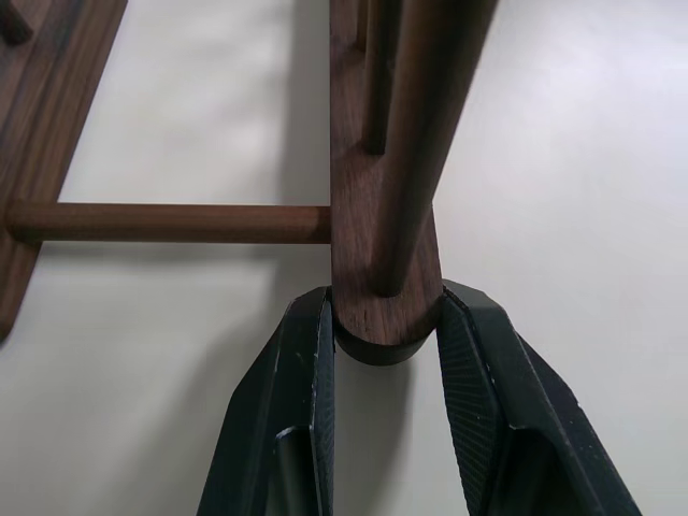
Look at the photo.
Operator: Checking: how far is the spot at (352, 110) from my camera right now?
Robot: 11.7 centimetres
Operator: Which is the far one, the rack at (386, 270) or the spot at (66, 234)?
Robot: the spot at (66, 234)
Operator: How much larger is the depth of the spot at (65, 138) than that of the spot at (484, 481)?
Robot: 6.4 centimetres
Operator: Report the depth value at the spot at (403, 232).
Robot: 7.1 centimetres
